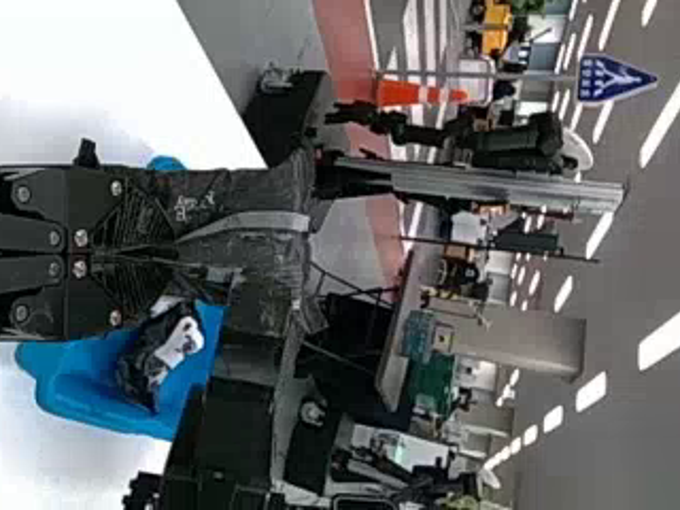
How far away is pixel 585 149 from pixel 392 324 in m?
1.178

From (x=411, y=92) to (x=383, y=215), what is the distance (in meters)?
1.516

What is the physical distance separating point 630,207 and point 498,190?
183.94 inches

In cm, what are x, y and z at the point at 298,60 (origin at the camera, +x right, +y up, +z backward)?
(-22.6, 105.5, -247.3)

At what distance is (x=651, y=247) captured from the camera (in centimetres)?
473.2

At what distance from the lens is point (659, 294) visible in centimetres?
435.7

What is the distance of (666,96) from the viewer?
502.4cm

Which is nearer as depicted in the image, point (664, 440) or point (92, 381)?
point (92, 381)

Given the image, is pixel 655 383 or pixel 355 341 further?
pixel 655 383

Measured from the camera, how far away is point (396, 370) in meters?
2.537

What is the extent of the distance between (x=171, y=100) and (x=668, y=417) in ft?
14.896

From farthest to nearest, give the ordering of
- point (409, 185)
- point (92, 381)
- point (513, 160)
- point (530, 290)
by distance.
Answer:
point (530, 290) > point (409, 185) > point (513, 160) > point (92, 381)

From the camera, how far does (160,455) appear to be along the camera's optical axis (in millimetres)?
588

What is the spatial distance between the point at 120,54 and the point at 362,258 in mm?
4141

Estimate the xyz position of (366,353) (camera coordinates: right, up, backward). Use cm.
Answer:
(15.8, -60.0, -280.7)

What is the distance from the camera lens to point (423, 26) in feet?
17.429

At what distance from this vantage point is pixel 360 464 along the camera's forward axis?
333.0 cm

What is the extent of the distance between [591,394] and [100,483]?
6140 mm

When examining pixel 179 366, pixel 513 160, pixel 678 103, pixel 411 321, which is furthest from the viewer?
pixel 678 103

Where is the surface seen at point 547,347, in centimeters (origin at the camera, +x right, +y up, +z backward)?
(293.3, -131.5, -666.1)

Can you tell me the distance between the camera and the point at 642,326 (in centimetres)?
461.5

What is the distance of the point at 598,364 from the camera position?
5.672 metres
